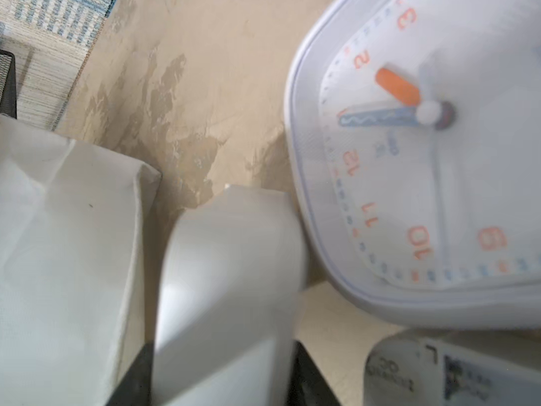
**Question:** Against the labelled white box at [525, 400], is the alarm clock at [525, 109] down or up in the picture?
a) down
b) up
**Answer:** b) up

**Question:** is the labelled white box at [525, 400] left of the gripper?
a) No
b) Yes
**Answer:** a) No

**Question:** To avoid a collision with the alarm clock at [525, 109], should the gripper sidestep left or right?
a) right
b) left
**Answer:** b) left

